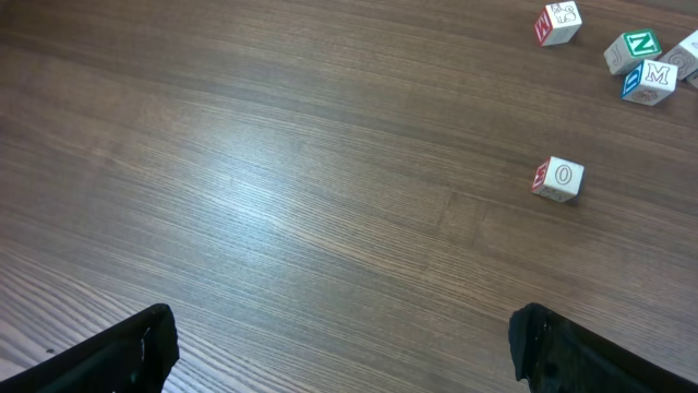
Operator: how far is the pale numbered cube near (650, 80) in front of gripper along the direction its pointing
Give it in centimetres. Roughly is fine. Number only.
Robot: 30
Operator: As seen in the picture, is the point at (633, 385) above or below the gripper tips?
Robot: below
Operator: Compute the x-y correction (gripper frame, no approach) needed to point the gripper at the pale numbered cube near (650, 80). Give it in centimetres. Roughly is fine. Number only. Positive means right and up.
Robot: [+30, +2]
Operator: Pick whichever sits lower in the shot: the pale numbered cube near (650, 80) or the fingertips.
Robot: the fingertips
